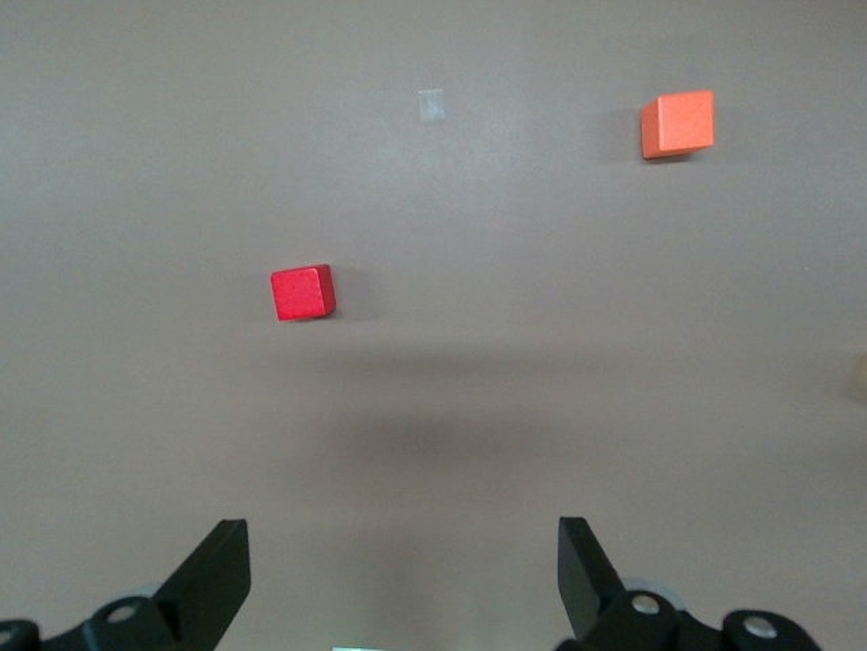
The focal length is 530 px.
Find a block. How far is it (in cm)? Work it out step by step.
Position in the image: (679, 118)
Endpoints: (674, 94), (681, 154)
Span in pixels = √((681 - 674)² + (154 - 94)²) = 60 px
Actual span ≈ 5.3 cm
Distance from the camera = focal length · actual span / span in pixels = 530 · 5.3 / 60 = 46.8 cm
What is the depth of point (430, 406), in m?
0.58
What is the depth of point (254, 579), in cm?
63.2
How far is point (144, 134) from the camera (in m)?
0.54
